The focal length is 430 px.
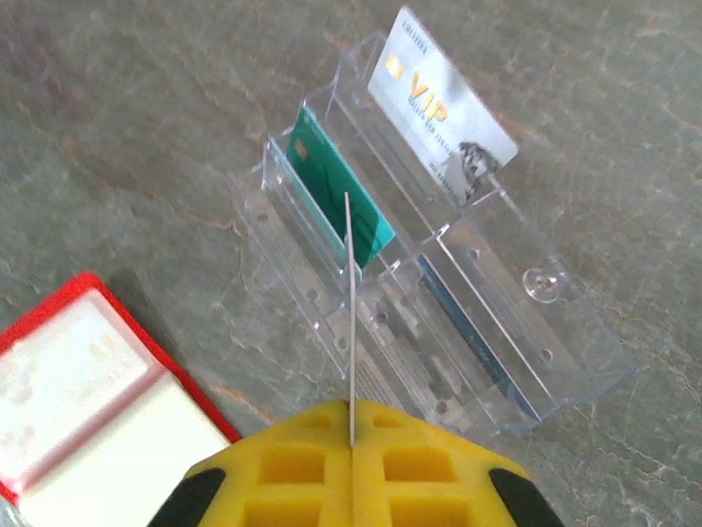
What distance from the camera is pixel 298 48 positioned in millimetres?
323

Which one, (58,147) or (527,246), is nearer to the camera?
(527,246)

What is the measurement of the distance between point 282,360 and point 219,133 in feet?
0.532

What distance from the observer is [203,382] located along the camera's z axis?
0.257 metres

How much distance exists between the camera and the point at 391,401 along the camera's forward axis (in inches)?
10.40

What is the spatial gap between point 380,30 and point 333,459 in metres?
0.342

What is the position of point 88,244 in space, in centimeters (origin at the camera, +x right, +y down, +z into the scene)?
(-17.0, -1.0, 27.1)

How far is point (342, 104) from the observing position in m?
0.236

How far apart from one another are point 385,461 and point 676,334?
0.315 m

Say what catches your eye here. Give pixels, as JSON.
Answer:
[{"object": "clear tray", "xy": [570, 350]}]

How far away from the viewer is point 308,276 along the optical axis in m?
0.278

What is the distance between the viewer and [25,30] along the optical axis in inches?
11.98

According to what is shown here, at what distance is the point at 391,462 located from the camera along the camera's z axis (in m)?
0.070

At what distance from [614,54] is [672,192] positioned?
0.125 meters

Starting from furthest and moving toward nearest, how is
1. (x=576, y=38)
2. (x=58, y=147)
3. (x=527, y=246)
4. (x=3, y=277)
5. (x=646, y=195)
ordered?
(x=576, y=38) → (x=646, y=195) → (x=58, y=147) → (x=3, y=277) → (x=527, y=246)

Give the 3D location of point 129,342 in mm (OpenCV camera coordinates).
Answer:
(-130, 47, 245)

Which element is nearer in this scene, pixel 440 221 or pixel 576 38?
pixel 440 221

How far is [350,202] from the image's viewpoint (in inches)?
9.05
